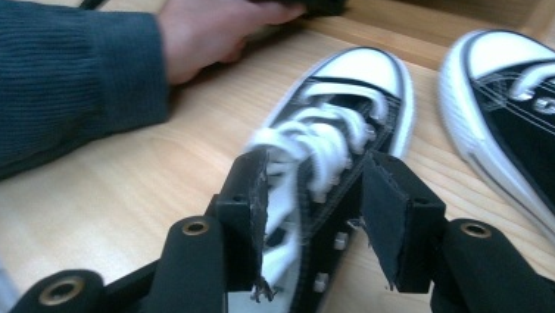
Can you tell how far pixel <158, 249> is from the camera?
About 20.0 cm.

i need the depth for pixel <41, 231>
About 21.9 cm.

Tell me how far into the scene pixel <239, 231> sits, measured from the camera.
About 7.4 cm.

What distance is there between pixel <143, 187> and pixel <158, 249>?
About 5.2 cm.

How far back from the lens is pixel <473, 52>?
About 20.6 cm.

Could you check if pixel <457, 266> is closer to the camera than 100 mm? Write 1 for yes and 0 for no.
1

